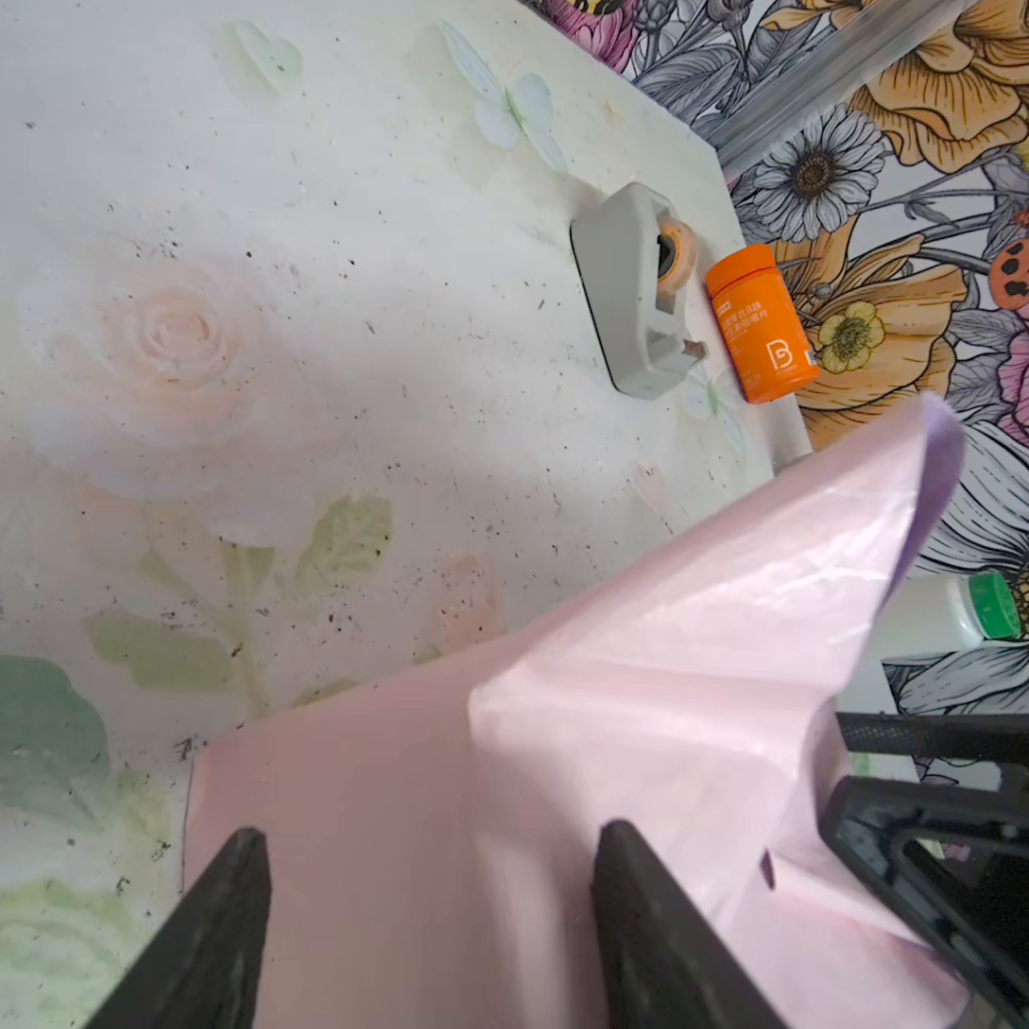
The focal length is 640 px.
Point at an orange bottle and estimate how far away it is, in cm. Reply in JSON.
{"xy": [752, 303], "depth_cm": 49.8}
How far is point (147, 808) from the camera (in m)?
0.18
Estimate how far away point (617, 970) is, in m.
0.09
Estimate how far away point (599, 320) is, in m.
0.41
